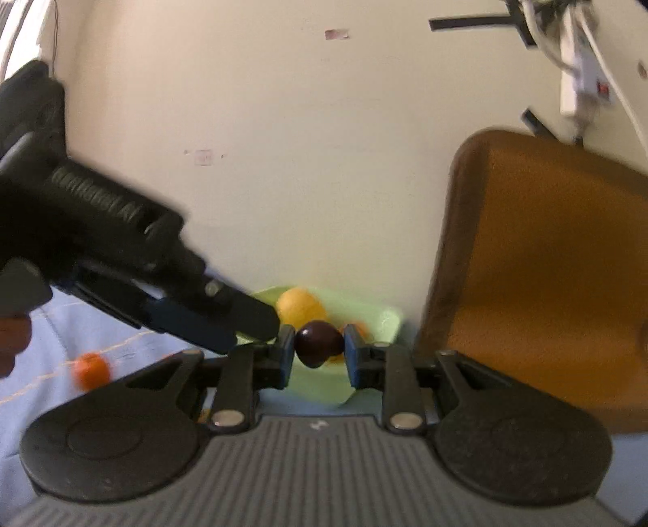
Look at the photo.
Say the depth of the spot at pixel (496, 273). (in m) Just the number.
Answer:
0.288
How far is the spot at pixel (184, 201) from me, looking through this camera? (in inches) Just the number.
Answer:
17.7
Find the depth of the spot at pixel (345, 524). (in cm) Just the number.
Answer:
3.3
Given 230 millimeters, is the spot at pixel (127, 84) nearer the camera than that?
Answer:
nope
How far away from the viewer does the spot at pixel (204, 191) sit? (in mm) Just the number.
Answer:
430
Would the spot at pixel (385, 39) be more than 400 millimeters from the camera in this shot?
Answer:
nope
